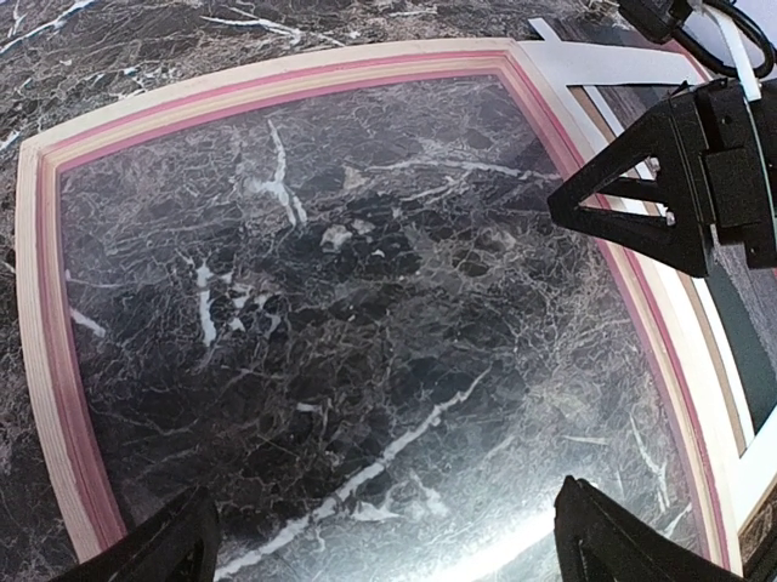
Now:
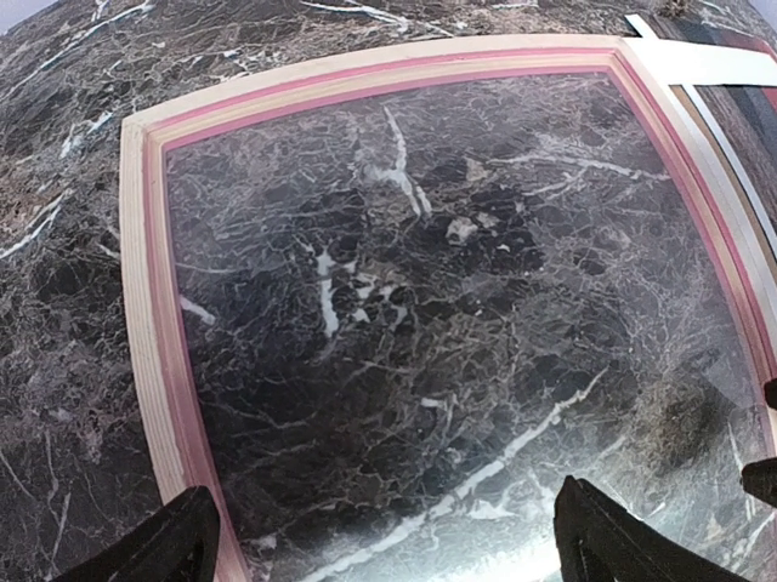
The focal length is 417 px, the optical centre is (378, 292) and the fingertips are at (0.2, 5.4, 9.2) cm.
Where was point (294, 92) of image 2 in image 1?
[184, 108]
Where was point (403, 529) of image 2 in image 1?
[288, 531]
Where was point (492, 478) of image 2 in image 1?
[373, 480]
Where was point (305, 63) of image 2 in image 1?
[197, 79]
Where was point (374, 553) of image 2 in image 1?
[263, 555]
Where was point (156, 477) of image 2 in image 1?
[53, 487]
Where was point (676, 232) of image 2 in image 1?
[567, 230]
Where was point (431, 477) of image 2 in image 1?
[311, 479]
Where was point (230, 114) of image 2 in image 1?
[122, 133]
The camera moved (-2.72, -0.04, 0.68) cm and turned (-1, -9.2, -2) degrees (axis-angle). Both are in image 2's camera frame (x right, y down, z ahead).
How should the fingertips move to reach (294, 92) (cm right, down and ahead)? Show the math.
In image 1: (184, 108)
Lens distortion: too large to triangulate
Estimated depth ≈ 20.9 cm
Right of the camera ≈ -4.6 cm
Down from the camera ≈ -11.0 cm
From the fingertips = (right, down, depth) - fingertips = (-4.6, -11.0, 20.9) - (0.2, 5.4, 9.2) = (-4.8, -16.4, 11.7) cm
Between the fingers? no
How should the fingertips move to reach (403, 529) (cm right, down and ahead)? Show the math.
In image 1: (288, 531)
Lens distortion: too large to triangulate
Estimated depth ≈ 15.6 cm
Right of the camera ≈ 1.1 cm
Down from the camera ≈ 10.0 cm
From the fingertips = (right, down, depth) - fingertips = (1.1, 10.0, 15.6) - (0.2, 5.4, 9.2) = (0.9, 4.6, 6.4) cm
Between the fingers? no
